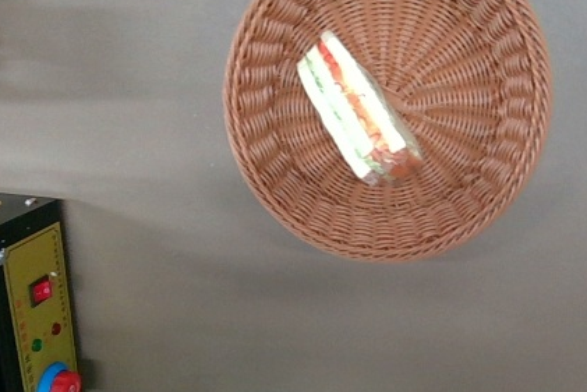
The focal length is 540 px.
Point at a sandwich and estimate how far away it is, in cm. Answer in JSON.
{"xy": [359, 124], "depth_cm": 43.8}
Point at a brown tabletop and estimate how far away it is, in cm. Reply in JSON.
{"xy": [321, 332], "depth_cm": 63.2}
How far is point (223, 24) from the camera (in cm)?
52.1
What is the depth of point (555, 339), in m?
0.615
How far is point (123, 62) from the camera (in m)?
0.539
